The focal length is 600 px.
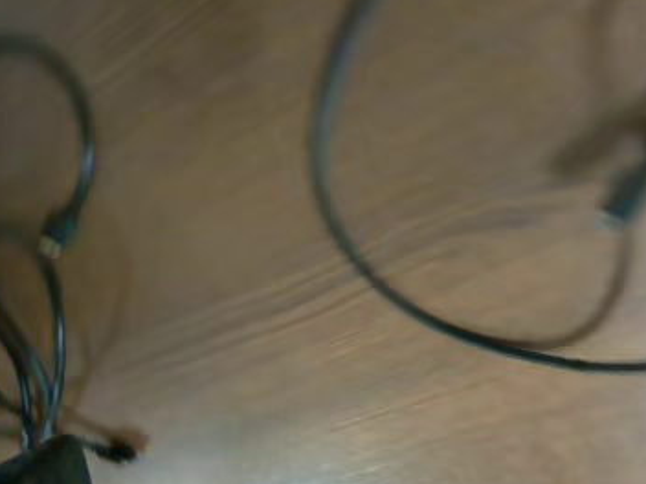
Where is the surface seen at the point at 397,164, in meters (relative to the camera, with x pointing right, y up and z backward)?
(0.040, 0.041, -0.314)

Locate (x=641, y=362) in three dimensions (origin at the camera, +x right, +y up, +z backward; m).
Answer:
(0.166, -0.063, -0.292)

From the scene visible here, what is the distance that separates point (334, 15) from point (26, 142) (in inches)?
8.60

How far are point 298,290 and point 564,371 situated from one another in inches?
6.16

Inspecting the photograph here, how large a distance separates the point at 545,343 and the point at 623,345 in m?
0.04

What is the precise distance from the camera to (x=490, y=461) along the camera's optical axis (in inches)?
13.23

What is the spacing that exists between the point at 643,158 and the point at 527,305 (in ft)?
0.30

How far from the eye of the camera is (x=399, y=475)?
0.36 meters

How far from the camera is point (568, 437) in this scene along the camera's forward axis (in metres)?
0.32

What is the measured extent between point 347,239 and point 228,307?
0.299 feet

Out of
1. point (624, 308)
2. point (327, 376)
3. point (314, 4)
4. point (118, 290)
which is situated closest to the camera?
point (624, 308)

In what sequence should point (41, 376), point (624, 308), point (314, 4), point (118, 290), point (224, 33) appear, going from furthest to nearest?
point (41, 376) > point (118, 290) > point (224, 33) > point (314, 4) > point (624, 308)

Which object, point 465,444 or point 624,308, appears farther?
point 465,444

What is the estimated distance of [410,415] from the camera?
1.138ft

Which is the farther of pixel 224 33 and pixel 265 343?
pixel 265 343

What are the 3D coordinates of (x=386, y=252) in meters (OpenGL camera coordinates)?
(0.036, -0.006, -0.328)

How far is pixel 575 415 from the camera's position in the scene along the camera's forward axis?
0.31m

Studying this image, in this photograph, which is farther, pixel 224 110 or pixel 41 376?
pixel 41 376

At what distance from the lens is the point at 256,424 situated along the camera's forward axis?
0.39 metres

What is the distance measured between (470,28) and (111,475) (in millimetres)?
388

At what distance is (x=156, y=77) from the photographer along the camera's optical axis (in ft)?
1.16

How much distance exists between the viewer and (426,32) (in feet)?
0.96

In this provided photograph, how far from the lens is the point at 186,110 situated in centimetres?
35.2
